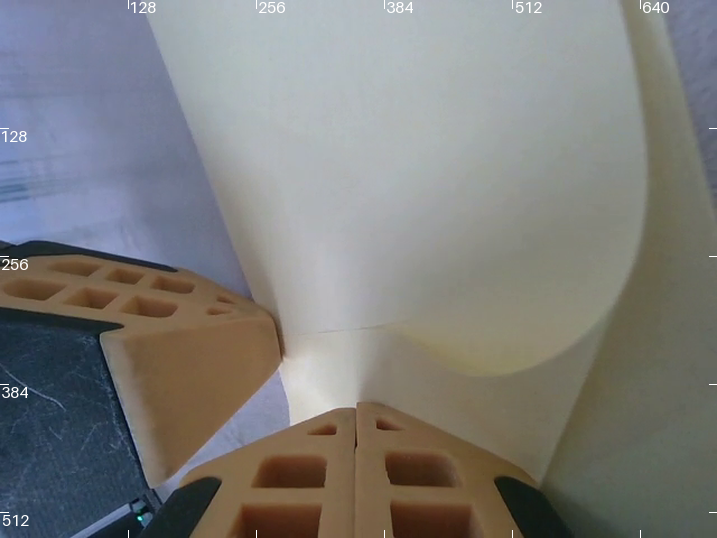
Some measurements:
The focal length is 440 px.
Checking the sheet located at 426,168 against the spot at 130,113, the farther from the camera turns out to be the spot at 130,113.
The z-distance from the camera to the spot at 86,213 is 10.4 inches.
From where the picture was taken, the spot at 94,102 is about 7.2 inches away.
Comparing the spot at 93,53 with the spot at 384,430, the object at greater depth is the spot at 93,53.
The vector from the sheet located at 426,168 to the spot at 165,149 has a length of 4.1 inches.
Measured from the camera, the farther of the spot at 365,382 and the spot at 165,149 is the spot at 165,149.
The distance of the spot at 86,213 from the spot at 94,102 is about 4.1 inches.
